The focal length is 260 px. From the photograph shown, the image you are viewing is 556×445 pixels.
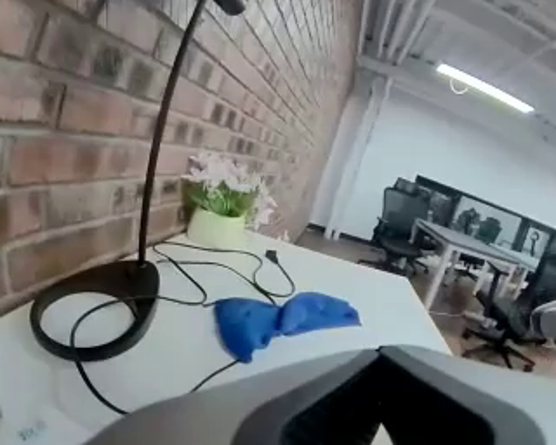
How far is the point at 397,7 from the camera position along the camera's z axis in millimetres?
1729

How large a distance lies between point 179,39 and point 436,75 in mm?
3534

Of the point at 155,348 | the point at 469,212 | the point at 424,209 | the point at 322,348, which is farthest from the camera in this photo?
the point at 469,212

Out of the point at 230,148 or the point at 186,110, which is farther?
the point at 230,148

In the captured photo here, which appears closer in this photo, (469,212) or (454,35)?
(454,35)

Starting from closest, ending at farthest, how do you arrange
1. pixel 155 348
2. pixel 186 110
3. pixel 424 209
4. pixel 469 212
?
pixel 155 348, pixel 186 110, pixel 424 209, pixel 469 212

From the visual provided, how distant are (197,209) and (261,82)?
426mm

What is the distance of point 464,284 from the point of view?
9.733ft

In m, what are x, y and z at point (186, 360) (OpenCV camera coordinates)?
(-0.110, 0.152, 0.291)

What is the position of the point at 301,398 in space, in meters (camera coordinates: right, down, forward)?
(0.003, 0.048, 0.066)

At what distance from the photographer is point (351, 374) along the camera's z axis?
7.9cm

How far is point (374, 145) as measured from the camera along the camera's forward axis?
11.350ft

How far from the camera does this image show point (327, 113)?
7.336 feet

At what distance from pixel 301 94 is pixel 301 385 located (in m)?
1.334

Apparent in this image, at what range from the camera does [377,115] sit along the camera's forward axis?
3.360 metres

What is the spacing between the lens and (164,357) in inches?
11.34

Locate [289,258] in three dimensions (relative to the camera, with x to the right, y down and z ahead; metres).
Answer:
(0.026, 0.090, 0.673)

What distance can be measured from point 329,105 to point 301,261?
1.859 m

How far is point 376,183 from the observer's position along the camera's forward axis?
11.573 ft

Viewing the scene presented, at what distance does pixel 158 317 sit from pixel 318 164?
108.67 inches

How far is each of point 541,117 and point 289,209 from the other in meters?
3.579

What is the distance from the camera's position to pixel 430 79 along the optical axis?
8.949ft

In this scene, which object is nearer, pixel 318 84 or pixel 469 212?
pixel 318 84
